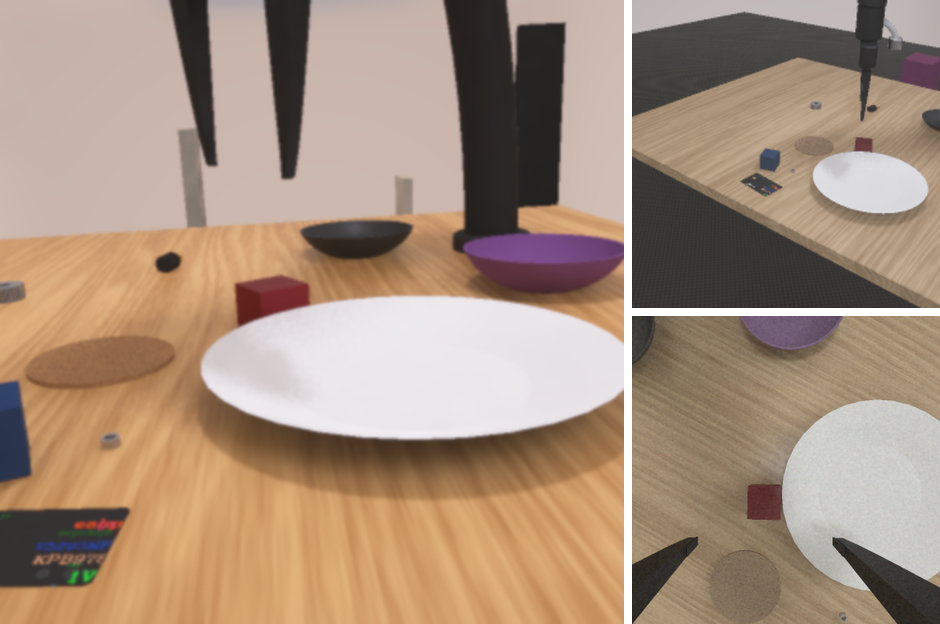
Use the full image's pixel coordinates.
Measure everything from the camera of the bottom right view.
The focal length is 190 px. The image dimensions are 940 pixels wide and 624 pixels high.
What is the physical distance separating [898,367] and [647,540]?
1.469 ft

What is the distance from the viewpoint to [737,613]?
0.878ft

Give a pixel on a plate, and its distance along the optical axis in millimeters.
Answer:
[879, 489], 285 millimeters

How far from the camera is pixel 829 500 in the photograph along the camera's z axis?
0.917 ft

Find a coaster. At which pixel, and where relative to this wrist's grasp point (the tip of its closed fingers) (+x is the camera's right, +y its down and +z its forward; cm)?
[745, 586], offset (-4.2, 11.1, 11.9)

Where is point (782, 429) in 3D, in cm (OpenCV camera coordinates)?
(-0.6, -6.0, 28.1)

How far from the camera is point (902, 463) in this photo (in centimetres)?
28.7

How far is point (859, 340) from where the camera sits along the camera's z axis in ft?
0.95

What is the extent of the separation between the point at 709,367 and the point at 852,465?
25.5 cm

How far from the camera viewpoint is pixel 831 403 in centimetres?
28.6

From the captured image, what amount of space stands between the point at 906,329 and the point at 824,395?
0.15 m

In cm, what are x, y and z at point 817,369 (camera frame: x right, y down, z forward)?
(4.6, -14.8, 28.6)

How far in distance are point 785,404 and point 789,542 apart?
202 millimetres

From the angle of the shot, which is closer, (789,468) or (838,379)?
(789,468)

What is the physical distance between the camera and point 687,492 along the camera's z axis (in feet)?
0.89

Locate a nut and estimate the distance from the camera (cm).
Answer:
[843, 614], 27.7 cm

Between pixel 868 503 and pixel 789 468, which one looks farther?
pixel 868 503

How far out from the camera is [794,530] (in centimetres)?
25.6

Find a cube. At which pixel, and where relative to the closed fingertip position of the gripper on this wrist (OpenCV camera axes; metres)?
(764,502), offset (-0.010, -0.016, 0.085)

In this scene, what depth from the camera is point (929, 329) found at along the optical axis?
0.30m
